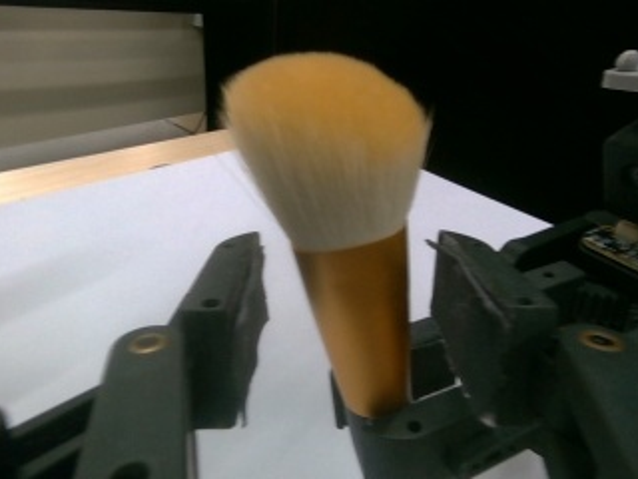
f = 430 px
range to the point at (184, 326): 7.0cm
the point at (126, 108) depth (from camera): 157.6cm
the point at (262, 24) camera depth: 131.6cm
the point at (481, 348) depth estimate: 8.3cm
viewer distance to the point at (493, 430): 10.6cm
